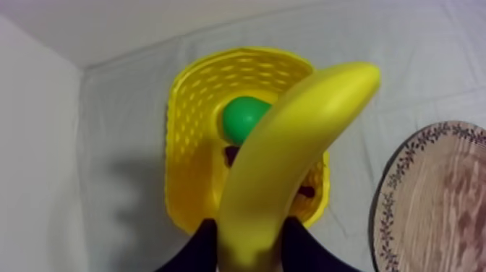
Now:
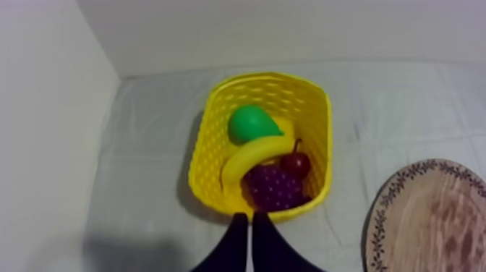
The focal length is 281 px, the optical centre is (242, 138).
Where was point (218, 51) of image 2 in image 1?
[176, 19]
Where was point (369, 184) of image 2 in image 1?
[375, 162]
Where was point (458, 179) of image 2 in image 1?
[473, 143]
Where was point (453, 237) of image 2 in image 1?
[467, 211]
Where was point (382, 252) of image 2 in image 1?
[391, 240]
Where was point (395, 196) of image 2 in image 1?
[404, 173]
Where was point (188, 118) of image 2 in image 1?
[157, 106]
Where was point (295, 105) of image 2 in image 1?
[278, 78]
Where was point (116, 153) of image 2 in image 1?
[91, 160]
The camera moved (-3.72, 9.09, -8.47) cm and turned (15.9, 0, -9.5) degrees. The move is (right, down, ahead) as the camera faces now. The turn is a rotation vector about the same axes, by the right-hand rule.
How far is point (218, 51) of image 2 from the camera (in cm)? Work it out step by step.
In image 1: (176, 19)
Lens distortion: too large to triangulate
Depth ≈ 56.9 cm
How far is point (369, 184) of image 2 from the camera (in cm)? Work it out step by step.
In image 1: (375, 162)
Lens distortion: too large to triangulate
Depth ≈ 44.5 cm
